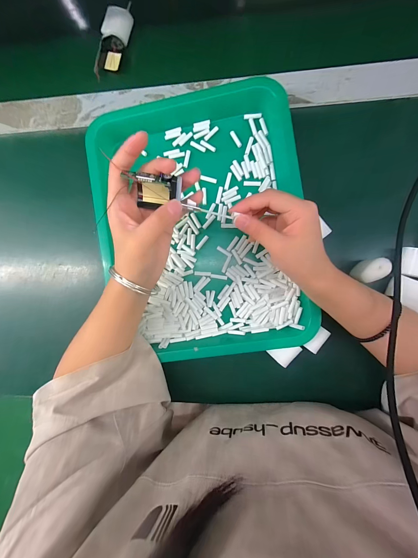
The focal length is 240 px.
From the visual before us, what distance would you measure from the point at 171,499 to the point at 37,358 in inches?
11.19

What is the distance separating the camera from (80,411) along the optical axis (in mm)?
242

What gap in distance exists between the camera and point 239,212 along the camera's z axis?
232mm

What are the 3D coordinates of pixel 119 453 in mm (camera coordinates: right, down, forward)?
(-86, 167, 225)

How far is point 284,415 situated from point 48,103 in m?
0.532

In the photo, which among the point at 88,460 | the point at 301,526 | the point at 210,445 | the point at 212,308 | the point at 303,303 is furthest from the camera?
the point at 212,308

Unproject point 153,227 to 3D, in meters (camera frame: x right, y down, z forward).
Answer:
(-0.048, -0.044, 0.200)

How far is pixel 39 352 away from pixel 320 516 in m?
0.385

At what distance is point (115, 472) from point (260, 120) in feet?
1.399

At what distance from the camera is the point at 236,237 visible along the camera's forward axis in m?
0.314

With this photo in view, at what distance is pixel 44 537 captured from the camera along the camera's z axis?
17.2 cm

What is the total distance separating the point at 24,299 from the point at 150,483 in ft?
0.998

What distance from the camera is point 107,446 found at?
0.227 m

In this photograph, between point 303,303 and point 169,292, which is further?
point 169,292

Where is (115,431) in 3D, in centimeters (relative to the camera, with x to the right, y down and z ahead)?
(-9.6, 15.6, 24.1)

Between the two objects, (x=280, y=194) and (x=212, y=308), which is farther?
(x=212, y=308)

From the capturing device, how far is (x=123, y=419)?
9.96 inches

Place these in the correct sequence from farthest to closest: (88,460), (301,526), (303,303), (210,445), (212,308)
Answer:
(212,308) → (303,303) → (210,445) → (88,460) → (301,526)

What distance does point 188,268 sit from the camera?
1.060 ft

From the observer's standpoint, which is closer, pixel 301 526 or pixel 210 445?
pixel 301 526

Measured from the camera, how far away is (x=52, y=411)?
242 millimetres

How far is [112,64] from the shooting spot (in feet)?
1.134

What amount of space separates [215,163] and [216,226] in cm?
8.5
